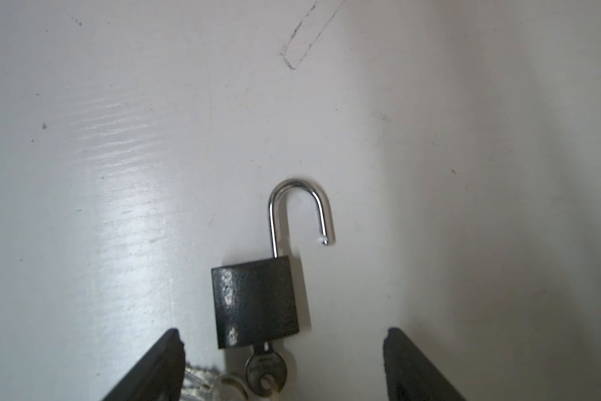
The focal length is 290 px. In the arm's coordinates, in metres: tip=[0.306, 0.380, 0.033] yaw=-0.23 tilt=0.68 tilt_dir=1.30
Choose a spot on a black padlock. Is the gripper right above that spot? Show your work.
Black padlock: at (253, 287)
Where the gripper would land: (280, 333)
Gap right in the image ≈ -0.011 m
Gap up in the image ≈ 0.015 m
Image right, in the arm's axes = (cos(yaw), sin(yaw)) = (cos(-0.23), sin(-0.23)) = (0.974, -0.228)
Image up, in the arm's axes = (-sin(yaw), cos(yaw)) = (0.228, 0.974)
Move = gap right × image right + gap up × image up = -0.011 × (0.974, -0.228) + 0.015 × (0.228, 0.974) = (-0.007, 0.017) m
New position = tip + move = (0.306, 0.380) + (-0.007, 0.017) = (0.299, 0.397) m
Distance to move = √((-0.007)² + 0.017²) = 0.018 m
Lined up (within 0.02 m)? 0.018 < 0.02, so yes
